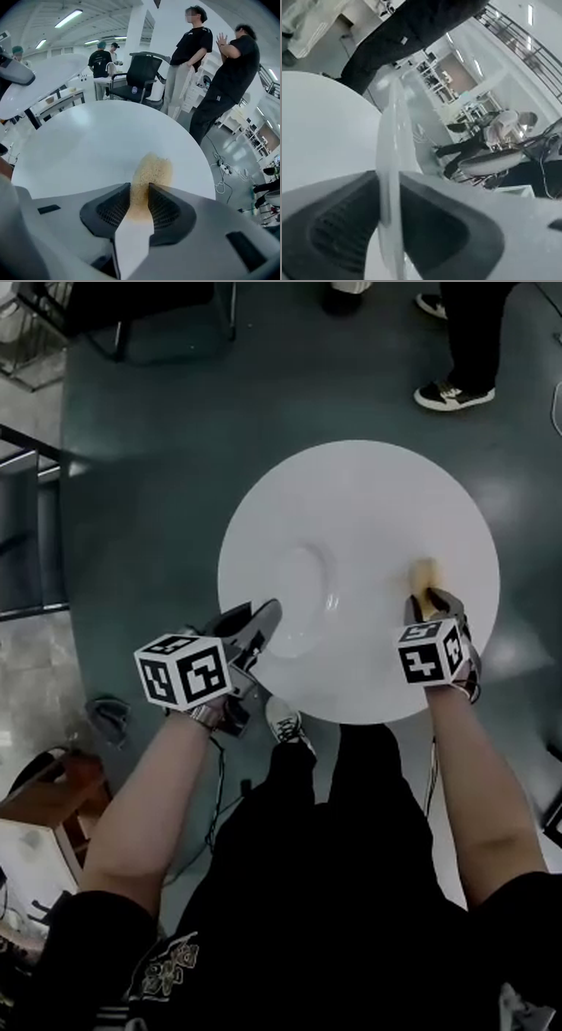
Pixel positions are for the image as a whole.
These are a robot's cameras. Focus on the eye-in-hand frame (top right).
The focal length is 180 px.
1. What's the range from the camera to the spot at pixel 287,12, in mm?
Roughly 889 millimeters from the viewpoint.
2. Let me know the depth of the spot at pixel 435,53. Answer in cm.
Approximately 551.6 centimeters.
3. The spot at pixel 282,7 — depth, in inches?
I'd say 42.7 inches.
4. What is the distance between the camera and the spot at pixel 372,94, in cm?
Approximately 215.8 centimeters.
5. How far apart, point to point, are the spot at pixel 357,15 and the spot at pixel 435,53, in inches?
That's roughly 141.4 inches.
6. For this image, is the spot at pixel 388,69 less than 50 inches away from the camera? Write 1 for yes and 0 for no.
0
